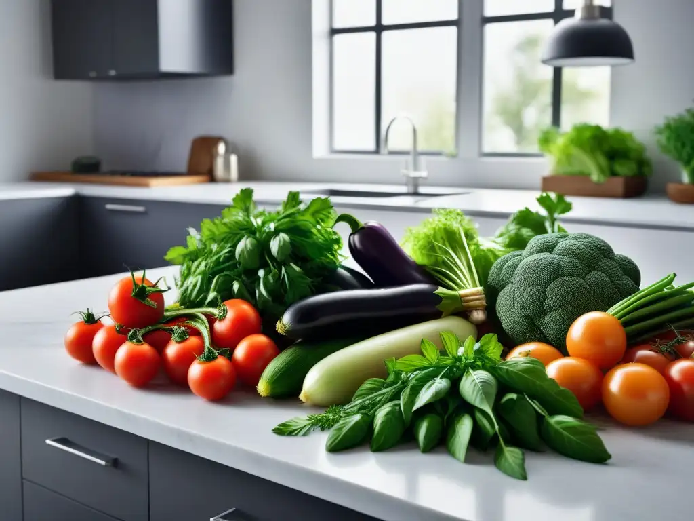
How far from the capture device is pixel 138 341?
3.46 feet

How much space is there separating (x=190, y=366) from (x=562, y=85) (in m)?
3.15

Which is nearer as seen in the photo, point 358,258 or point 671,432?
point 671,432

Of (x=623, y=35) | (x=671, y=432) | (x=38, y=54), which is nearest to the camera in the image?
(x=671, y=432)

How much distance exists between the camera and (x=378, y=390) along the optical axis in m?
0.86

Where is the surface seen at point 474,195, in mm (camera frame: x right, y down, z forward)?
(559, -286, 3551)

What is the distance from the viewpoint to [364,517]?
0.78 metres

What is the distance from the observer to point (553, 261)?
107 cm

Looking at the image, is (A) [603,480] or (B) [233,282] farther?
(B) [233,282]

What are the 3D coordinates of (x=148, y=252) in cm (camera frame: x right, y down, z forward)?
(-95, -4, 388)

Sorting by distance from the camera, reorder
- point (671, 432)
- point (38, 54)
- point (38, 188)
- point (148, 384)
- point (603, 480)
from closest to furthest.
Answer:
point (603, 480), point (671, 432), point (148, 384), point (38, 188), point (38, 54)

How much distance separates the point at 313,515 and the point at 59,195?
365 centimetres

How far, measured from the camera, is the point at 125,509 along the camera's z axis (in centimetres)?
101

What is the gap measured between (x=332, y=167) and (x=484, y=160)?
0.87 metres

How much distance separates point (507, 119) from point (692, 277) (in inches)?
76.8

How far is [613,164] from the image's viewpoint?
10.9ft

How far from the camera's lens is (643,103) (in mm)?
3432

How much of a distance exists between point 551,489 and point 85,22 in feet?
14.8

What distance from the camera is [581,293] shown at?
105 cm

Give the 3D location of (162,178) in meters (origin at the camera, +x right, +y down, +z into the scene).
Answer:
(-0.95, -0.42, 4.21)

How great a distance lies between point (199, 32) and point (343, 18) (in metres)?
0.79

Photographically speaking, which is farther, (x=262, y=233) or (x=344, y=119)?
(x=344, y=119)

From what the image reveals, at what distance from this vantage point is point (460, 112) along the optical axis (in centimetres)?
402
